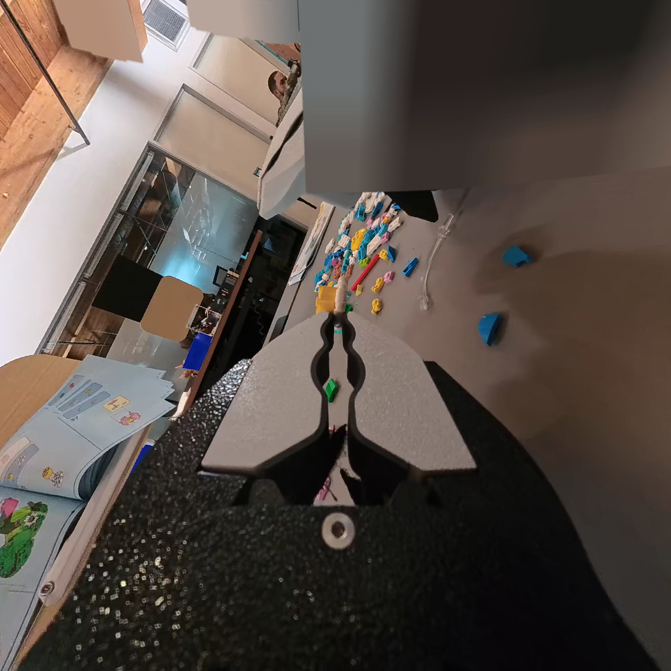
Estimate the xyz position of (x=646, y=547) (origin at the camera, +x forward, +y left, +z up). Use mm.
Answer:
(70, -77, -52)

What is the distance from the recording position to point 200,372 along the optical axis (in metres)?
1.620

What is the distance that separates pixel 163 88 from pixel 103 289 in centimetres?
382.6

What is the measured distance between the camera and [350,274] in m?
0.334

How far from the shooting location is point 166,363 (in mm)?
3611

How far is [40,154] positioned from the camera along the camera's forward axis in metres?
3.023

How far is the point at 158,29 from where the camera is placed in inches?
141.09

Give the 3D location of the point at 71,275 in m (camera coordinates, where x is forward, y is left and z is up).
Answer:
(3.152, 2.952, 0.675)

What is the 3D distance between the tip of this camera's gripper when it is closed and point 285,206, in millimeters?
87

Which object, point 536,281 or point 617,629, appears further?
point 536,281

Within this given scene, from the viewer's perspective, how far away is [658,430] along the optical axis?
0.075m

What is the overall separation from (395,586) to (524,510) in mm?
32

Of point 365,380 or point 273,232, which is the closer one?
point 365,380

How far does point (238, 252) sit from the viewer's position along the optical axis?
3.998m

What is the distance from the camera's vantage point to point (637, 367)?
8.3cm

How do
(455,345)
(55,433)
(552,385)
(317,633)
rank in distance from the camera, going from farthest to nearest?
(55,433) > (455,345) > (552,385) > (317,633)

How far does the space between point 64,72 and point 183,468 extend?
5.206 meters

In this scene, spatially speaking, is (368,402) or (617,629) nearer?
(617,629)

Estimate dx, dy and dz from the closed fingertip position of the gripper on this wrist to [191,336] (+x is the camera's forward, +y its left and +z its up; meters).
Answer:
(1.727, 0.956, -0.013)

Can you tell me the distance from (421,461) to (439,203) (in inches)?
8.25

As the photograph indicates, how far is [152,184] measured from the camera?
359.3 cm

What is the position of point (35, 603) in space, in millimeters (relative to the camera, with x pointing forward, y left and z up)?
(294, 314, -281)

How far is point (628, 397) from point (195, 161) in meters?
4.780

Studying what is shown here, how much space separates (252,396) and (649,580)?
0.355 feet

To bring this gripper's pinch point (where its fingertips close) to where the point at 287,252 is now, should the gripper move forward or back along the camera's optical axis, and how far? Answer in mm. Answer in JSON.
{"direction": "forward", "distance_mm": 4209}

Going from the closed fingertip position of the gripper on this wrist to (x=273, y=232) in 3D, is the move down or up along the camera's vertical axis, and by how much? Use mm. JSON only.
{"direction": "up", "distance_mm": 1547}

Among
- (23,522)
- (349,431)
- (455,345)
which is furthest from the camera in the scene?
(23,522)
